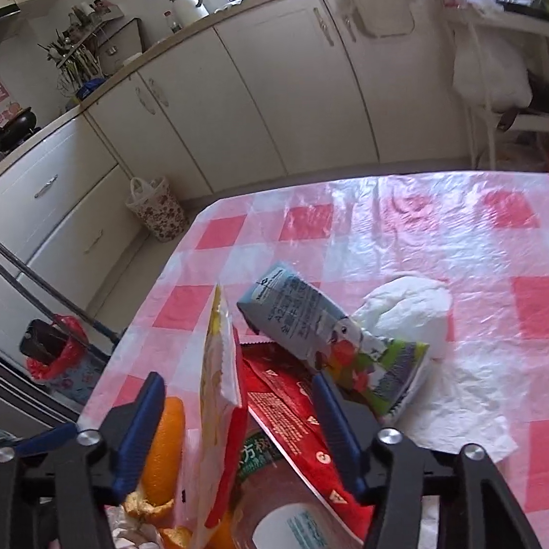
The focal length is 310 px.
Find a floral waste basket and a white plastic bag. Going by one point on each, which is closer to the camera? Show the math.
Floral waste basket: pixel (159, 210), depth ≈ 128.2 cm
White plastic bag: pixel (410, 303), depth ≈ 16.7 cm
Compare the depths: 16.7 < 128.2
Closer to the camera: white plastic bag
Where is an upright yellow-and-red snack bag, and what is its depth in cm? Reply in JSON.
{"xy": [220, 417], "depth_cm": 10.3}
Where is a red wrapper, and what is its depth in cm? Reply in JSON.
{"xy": [287, 417], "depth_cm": 14.1}
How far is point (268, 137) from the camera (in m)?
1.029
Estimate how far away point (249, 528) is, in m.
0.110
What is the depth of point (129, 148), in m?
1.233
